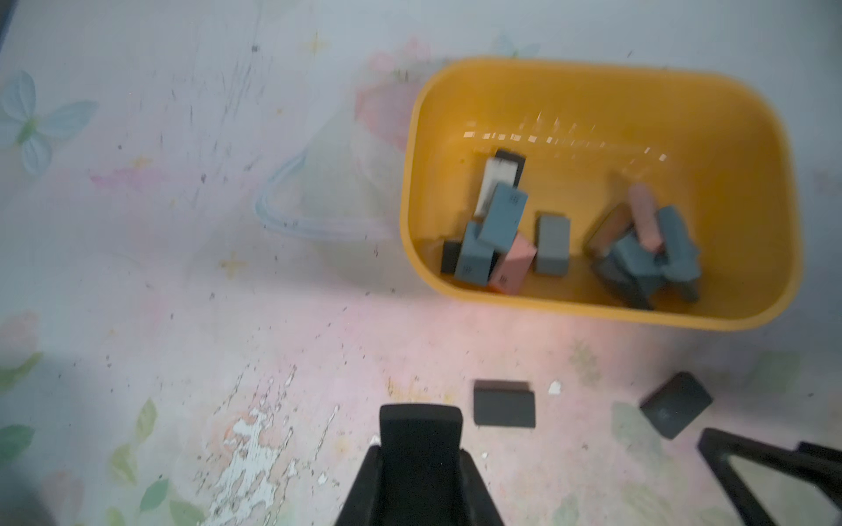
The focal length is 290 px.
A person stands in front of the camera, facing it. Which of their hands, right or left, is nearer to the dark eraser at pixel (673, 406)?

left

Seen from the camera, in which direction would pushing the black eraser at pixel (504, 154) sideways never bring it nearer to the dark eraser at pixel (673, 406): right or left?

left

